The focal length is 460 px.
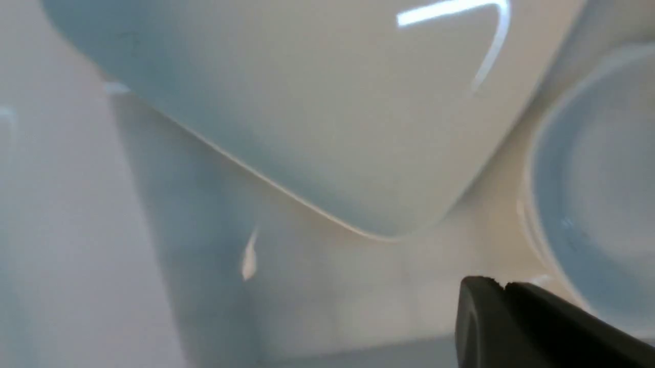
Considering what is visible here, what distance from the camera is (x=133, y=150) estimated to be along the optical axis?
0.26 metres

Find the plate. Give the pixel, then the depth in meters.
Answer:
(318,102), 0.256 meters

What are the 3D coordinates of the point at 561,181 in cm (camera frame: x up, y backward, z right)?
(0.4, -24.3, 12.2)

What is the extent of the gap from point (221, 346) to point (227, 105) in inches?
5.61

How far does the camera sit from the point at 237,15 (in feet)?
0.82

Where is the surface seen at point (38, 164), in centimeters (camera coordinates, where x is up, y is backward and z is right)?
(1.5, -26.8, -16.8)

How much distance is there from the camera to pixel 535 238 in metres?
0.24

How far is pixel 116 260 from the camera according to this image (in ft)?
0.90

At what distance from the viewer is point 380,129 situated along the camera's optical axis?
0.26 m

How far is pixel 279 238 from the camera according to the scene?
0.876 feet

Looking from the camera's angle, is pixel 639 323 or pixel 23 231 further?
pixel 23 231

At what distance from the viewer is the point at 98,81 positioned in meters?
0.26

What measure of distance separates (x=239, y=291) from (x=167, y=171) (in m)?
0.08

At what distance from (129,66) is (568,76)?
23.8 centimetres

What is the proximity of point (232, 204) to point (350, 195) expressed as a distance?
6.8 cm

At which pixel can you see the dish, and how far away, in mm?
(598,168), 247 mm

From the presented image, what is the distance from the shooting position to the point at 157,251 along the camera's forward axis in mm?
271
